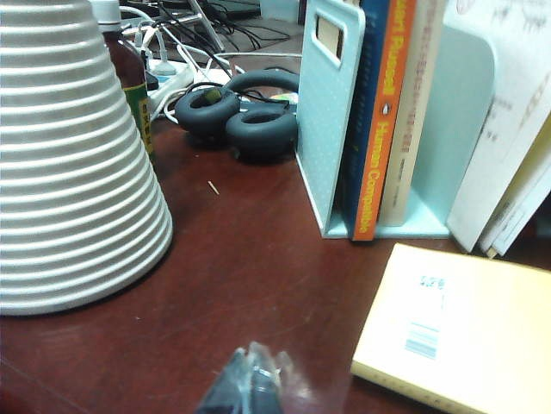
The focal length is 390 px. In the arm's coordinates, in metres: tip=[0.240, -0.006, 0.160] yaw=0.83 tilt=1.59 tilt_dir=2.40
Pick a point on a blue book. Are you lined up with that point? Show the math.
Blue book: pixel (364, 112)
Going straight down, the gripper lands: below the image
Gap right in the image ≈ 0.068 m
Gap up in the image ≈ 0.225 m
Image right, in the arm's axes = (cos(yaw), sin(yaw)) = (cos(0.83), sin(0.83)) = (0.675, 0.738)
Image up, in the arm's axes = (-sin(yaw), cos(yaw)) = (-0.738, 0.675)
Move = gap right × image right + gap up × image up = 0.068 × (0.675, 0.738) + 0.225 × (-0.738, 0.675) = (-0.120, 0.202) m
New position = tip + move = (0.240, -0.006) + (-0.120, 0.202) = (0.120, 0.196) m
Distance to move = √((-0.120)² + 0.202²) = 0.235 m
Lined up (within 0.02 m)? 0.235 ≥ 0.02, so no
